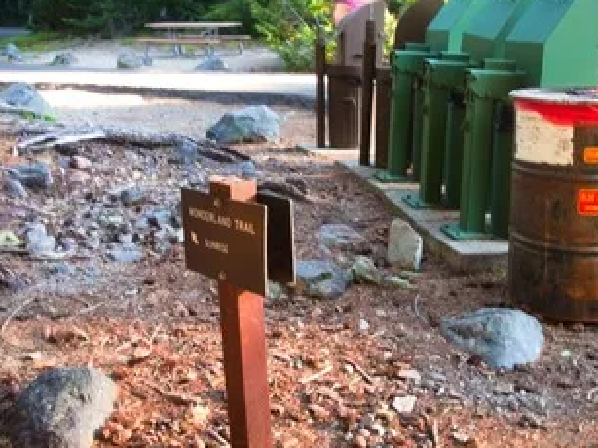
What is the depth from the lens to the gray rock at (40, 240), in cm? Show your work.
Edges: (40, 222), (40, 255)
Real size across the view ≈ 20.6 cm
Apparent size = 255 - 222 = 33 px
Focal length ≈ 950 px
Depth = focal length · real size / apparent size = 950 · 20.6 / 33 = 593.0 cm
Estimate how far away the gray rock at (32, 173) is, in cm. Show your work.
Edges: (8, 174), (49, 166)
Real size across the view ≈ 31.7 cm
Apparent size = √((49 - 8)² + (174 - 166)²) = 42 px
Depth = focal length · real size / apparent size = 950 · 31.7 / 42 = 717.0 cm
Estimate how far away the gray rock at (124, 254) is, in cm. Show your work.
Edges: (108, 254), (143, 252)
Real size across the view ≈ 21.1 cm
Apparent size = √((143 - 108)² + (254 - 252)²) = 35 px
Depth = focal length · real size / apparent size = 950 · 21.1 / 35 = 572.7 cm
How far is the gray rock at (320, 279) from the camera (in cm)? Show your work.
Edges: (296, 277), (352, 277)
Real size across the view ≈ 31.1 cm
Apparent size = 352 - 296 = 56 px
Depth = focal length · real size / apparent size = 950 · 31.1 / 56 = 527.6 cm
